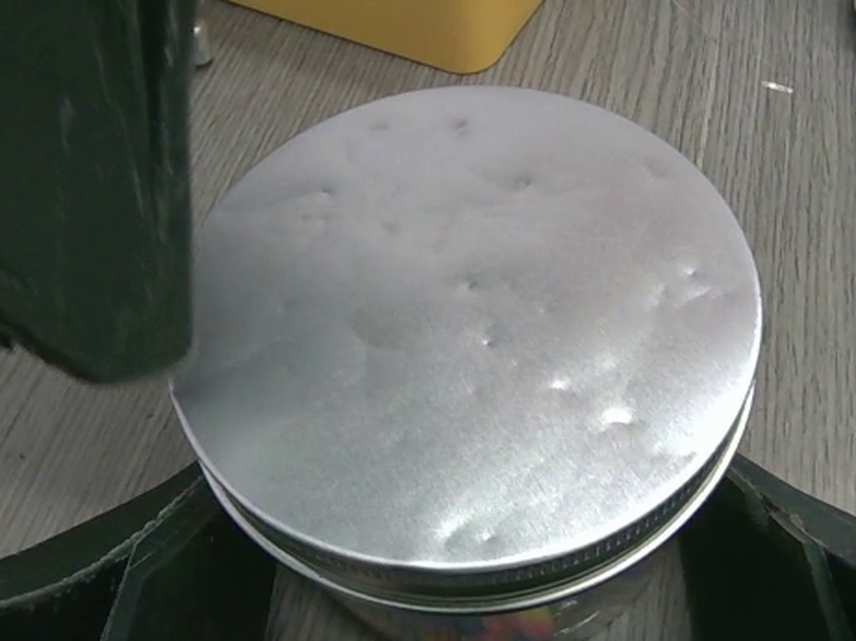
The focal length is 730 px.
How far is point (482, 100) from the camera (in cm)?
11.6
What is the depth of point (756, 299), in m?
0.095
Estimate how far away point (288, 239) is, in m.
0.104
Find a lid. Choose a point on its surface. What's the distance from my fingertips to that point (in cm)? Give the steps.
Where the fingertips would meet: at (485, 449), depth ≈ 14.9 cm
Lid: at (473, 358), depth ≈ 9.2 cm
Ahead = object depth − fingertip depth = 9.2 − 14.9 = -5.7 cm
Right of the fingertips ≈ 0.0 cm
Down from the fingertips ≈ -1.8 cm
Distance = √(ahead² + right² + down²) = √((-5.7)² + 0.0² + (-1.8)²) = 6.0 cm
